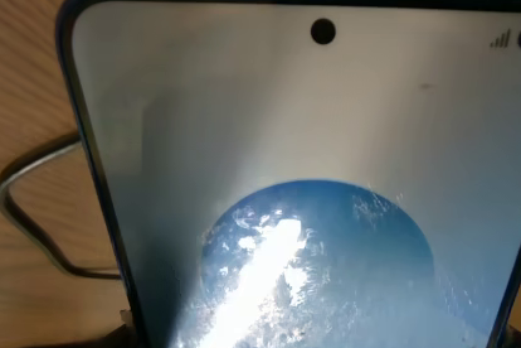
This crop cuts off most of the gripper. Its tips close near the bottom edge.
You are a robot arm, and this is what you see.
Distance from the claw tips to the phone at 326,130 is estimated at 2.2 inches.
